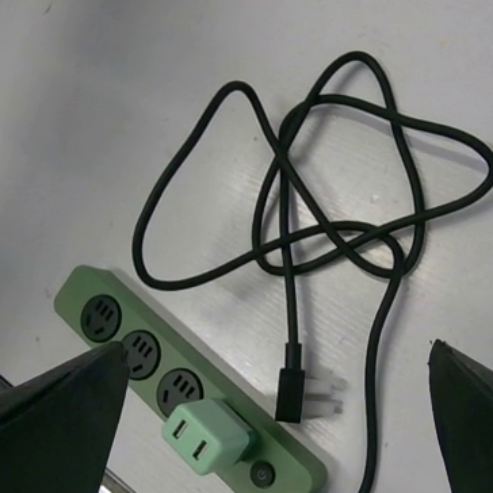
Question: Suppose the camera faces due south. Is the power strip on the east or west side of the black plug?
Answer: east

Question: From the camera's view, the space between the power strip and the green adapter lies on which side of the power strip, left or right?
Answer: right

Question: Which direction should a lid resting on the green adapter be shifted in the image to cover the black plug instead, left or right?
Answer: right

